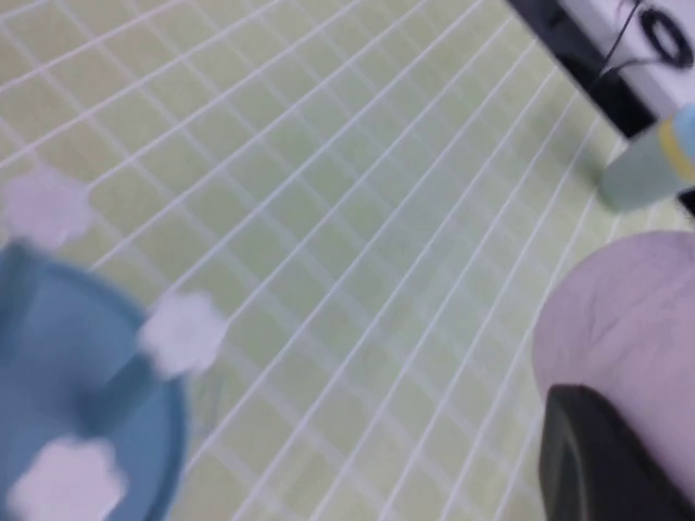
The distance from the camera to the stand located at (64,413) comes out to 12.2 inches.
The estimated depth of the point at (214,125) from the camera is 17.7 inches.
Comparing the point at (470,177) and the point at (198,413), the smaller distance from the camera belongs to the point at (198,413).
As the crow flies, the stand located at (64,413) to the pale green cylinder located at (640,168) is 22.0 inches.
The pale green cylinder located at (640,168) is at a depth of 25.5 inches.
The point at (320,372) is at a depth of 15.8 inches.
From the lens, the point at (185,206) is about 15.9 inches away.
